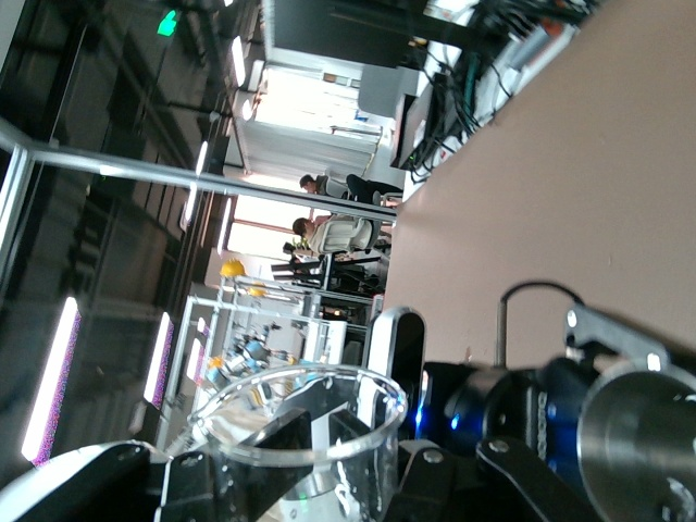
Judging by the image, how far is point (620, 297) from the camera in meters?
0.39

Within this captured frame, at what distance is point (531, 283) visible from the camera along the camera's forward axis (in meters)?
0.52

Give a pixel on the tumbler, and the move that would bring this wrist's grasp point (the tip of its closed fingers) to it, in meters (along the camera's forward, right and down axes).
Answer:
[296,436], offset (-0.030, -0.006, -0.004)

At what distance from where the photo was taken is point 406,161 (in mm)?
1220

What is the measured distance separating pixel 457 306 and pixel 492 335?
152mm

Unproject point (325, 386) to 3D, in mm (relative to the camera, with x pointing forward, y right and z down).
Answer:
(146, -9, 43)

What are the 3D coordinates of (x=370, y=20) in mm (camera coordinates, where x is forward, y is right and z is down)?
(788, 37, -457)

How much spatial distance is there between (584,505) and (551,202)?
0.50 meters

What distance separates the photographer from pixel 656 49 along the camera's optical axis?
40.2 cm

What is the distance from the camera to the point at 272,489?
0.10 meters

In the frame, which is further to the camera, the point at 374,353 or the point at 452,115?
the point at 452,115

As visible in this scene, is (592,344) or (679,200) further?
(679,200)

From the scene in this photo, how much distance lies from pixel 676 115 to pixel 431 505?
0.42 m

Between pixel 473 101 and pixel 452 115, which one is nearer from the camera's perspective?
pixel 473 101

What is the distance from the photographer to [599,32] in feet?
1.61

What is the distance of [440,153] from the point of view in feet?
3.41

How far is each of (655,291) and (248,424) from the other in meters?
0.37

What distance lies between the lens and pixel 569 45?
0.55 meters
